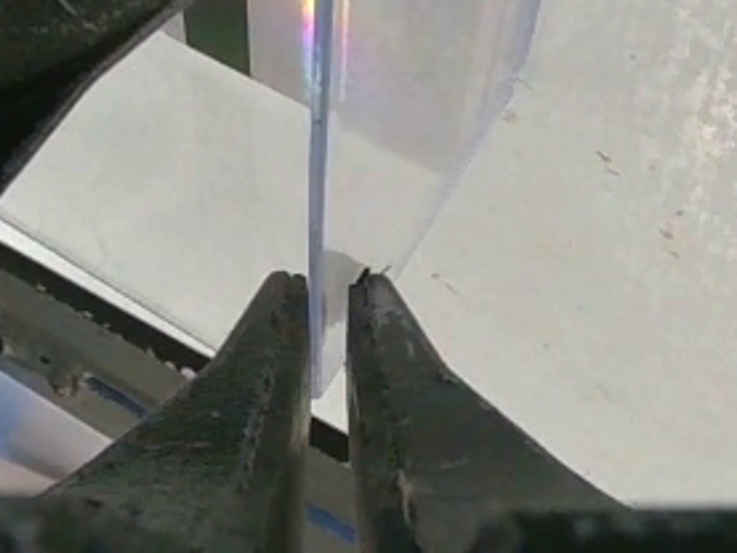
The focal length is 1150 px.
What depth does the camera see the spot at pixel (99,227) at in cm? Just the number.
33.6

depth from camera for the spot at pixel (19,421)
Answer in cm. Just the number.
58.4

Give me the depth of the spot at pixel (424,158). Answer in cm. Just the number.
21.4

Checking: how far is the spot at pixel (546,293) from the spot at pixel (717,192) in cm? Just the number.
5.7

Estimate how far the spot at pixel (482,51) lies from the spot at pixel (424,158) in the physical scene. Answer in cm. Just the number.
3.6

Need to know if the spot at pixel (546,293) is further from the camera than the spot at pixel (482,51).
Yes

